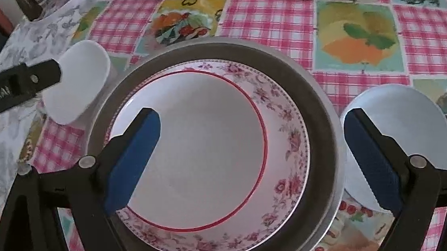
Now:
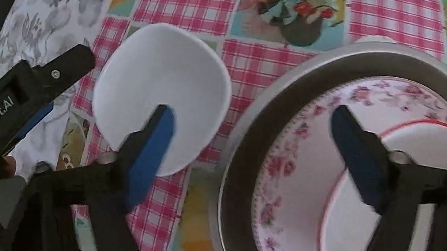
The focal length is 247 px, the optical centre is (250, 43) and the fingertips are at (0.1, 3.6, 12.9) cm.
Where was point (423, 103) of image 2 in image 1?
[246, 80]
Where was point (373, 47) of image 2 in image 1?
[202, 40]
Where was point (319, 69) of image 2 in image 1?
[159, 57]
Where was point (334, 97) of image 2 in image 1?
[167, 74]
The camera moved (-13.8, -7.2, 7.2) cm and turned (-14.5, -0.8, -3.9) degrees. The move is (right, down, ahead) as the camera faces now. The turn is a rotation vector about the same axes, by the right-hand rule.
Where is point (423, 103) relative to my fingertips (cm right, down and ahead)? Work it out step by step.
Same point in image 1: (246, 80)
Lens distortion: too large to triangulate
Estimated depth ≈ 15.8 cm
Right of the camera ≈ 13.9 cm
Down from the camera ≈ 4.8 cm
Offset = (right, down, depth) - fingertips = (13.9, 4.8, 15.8) - (0.1, 3.6, 12.9) = (13.8, 1.2, 2.9) cm
Between the fingers? no
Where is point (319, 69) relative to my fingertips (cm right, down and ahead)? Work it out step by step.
Same point in image 1: (159, 57)
Lens distortion: small
Corrected for the turn = (159, 57) rotated by (14.5, 0.8, 3.9) degrees = (162, -12)
Shift in x = 162 - 319 = -157 px
Pixels from centre = 162 - 250 = -88 px
Depth = (focal length · move right - pixels from centre · move ahead) / shift = (247 · (-13.8) - (-88) · 7.2) / (-157) = (-3408.6 - (-633.6)) / (-157) = -2775 / (-157) = 17.7 cm
Right of the camera ≈ 5.2 cm
Down from the camera ≈ 1.9 cm
Offset = (right, down, depth) - fingertips = (5.2, 1.9, 17.7) - (0.1, 3.6, 12.9) = (5.1, -1.7, 4.8) cm
Between the fingers? no
